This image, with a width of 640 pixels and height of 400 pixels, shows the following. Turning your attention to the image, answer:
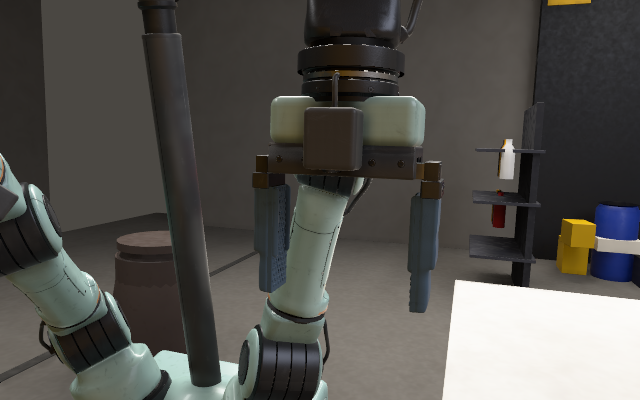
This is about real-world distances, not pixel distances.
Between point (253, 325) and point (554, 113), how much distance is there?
3.90 meters

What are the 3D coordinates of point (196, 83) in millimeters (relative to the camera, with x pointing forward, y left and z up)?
(6360, 1705, 1608)

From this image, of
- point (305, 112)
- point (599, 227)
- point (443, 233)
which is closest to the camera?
point (305, 112)

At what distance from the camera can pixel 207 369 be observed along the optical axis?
0.78 meters

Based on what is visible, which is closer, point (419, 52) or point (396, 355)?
point (396, 355)

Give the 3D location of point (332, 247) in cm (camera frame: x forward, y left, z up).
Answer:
(59.0, -1.6, -6.1)

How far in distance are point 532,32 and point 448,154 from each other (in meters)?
1.57

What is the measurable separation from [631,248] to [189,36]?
575.9cm

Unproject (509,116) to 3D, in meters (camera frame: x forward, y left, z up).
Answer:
(5.191, -2.135, 0.941)

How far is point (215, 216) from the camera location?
255.74 inches

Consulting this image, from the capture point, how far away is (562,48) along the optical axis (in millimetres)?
4827

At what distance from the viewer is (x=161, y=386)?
795 millimetres

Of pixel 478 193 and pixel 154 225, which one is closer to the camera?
pixel 478 193

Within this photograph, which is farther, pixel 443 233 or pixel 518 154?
pixel 443 233

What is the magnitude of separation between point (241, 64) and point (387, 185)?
251.7 centimetres

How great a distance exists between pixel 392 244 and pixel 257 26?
3.30 metres

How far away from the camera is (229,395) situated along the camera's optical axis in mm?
686

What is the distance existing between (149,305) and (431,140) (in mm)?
4049

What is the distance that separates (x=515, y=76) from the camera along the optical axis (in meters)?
5.13

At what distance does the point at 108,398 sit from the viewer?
733 millimetres

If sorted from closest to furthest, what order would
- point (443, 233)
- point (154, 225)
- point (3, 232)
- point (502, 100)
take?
point (3, 232) → point (502, 100) → point (443, 233) → point (154, 225)

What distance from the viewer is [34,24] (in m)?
7.37

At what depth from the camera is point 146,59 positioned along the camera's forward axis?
633mm
